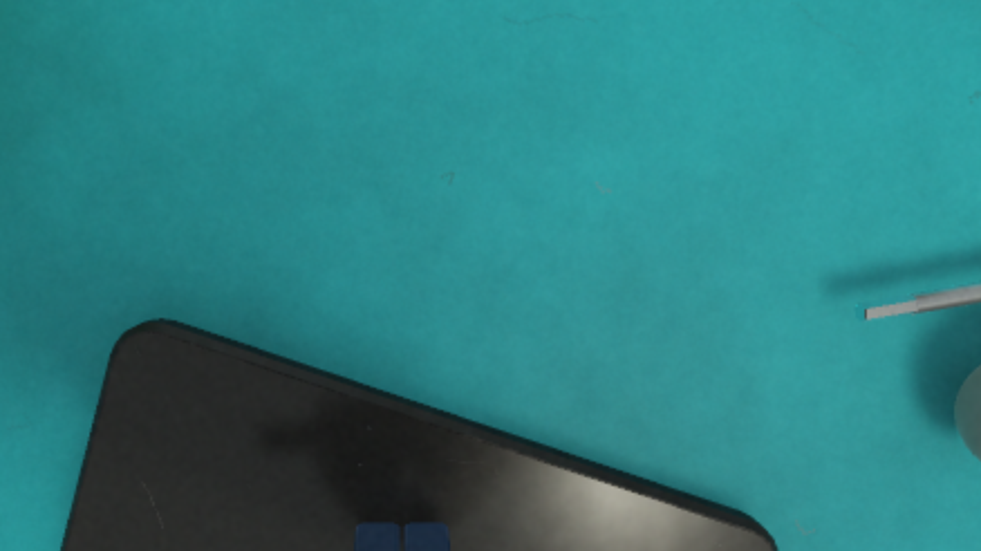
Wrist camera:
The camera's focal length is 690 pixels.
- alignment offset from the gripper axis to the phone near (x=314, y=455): left: 19 millimeters, then up: 18 millimeters
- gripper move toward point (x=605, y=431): right: 46 millimeters, then up: 20 millimeters, then forward: 14 millimeters
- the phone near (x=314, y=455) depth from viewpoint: 151 millimeters
